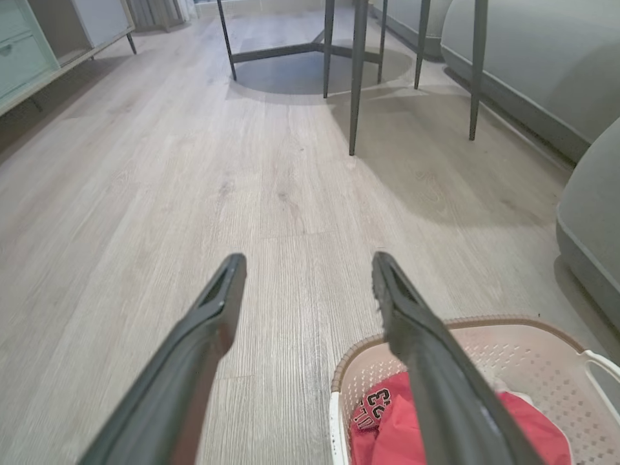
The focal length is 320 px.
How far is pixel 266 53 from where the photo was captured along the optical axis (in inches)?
57.08

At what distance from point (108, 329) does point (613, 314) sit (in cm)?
84.8

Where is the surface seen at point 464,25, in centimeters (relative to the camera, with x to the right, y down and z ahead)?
(62.2, -83.9, 120.5)

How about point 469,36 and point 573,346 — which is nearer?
point 573,346

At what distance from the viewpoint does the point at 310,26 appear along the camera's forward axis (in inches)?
86.08

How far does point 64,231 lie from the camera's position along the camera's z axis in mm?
815

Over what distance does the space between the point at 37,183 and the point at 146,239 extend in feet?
1.808

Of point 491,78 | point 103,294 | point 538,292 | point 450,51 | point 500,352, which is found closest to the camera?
point 500,352

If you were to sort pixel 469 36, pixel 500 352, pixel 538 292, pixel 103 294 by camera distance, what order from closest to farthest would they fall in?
pixel 500 352, pixel 538 292, pixel 103 294, pixel 469 36

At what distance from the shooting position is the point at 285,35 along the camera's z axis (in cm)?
205.7

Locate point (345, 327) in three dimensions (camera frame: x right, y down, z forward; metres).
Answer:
(0.063, 0.166, 0.557)

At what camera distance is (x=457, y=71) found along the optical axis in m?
1.291

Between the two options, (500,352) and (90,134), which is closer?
(500,352)

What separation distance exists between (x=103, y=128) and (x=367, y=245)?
1.183 meters

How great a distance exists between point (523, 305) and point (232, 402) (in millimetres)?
519

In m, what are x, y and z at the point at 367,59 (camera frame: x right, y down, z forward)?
(0.261, -0.787, 1.385)

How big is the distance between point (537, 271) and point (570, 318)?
0.105m

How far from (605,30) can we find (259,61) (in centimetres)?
149.0

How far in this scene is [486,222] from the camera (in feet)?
2.308

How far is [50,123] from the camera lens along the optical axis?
51.95 inches

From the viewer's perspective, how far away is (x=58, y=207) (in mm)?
890

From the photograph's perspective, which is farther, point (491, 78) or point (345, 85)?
point (345, 85)

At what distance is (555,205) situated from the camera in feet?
2.362
